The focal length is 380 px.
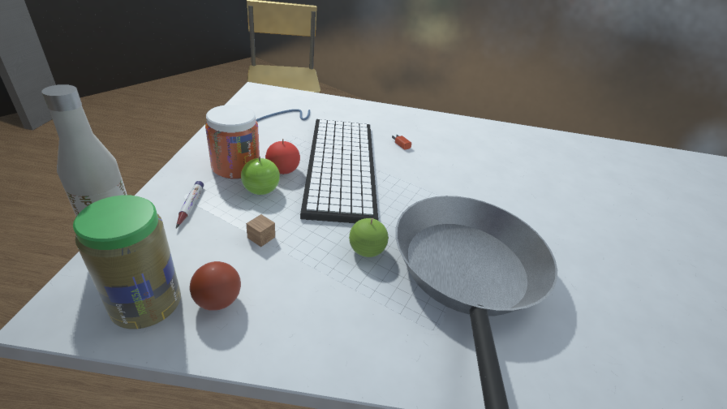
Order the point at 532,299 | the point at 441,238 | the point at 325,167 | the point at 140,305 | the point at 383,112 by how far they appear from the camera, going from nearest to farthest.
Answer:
the point at 140,305 < the point at 532,299 < the point at 441,238 < the point at 325,167 < the point at 383,112

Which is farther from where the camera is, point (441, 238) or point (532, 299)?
point (441, 238)

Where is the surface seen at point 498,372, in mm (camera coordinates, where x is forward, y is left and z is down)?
(394, -139, 172)

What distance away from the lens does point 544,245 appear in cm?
59.3

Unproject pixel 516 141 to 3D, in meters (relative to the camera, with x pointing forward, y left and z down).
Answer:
(0.977, -0.389, -0.160)

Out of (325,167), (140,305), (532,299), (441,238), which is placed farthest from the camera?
(325,167)

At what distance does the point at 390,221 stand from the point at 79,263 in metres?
0.454

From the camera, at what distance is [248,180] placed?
0.640 meters

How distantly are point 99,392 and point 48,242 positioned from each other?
859mm

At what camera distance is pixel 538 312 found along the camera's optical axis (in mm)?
543

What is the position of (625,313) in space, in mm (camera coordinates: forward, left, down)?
(560, -382, 159)

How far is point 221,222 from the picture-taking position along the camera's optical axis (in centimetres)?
60.9

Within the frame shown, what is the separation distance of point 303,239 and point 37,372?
132.3cm

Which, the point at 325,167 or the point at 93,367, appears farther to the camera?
the point at 325,167

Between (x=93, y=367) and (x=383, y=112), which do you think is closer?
(x=93, y=367)

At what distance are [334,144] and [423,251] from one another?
331 mm

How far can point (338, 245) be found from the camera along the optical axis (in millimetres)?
600

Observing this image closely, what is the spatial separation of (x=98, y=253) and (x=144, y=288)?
0.063 meters

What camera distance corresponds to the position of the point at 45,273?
1.610m

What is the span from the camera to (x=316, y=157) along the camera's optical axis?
2.531ft

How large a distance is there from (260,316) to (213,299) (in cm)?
6.4

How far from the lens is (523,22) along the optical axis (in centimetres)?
251.1

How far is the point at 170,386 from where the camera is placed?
4.298 feet
